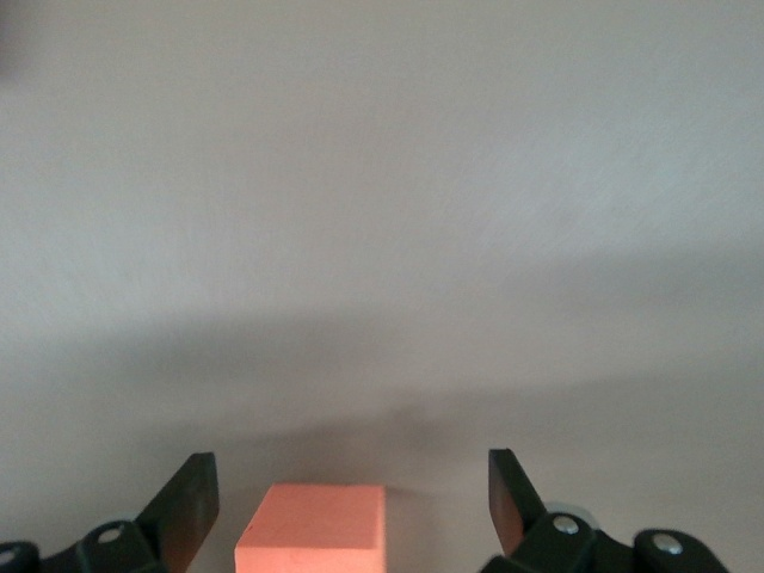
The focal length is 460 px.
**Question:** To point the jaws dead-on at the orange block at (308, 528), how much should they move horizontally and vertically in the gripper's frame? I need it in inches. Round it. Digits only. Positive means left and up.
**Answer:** 1, -2

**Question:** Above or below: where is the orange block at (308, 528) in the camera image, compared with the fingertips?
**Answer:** below

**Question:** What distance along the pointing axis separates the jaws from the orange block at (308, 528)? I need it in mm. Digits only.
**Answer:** 40

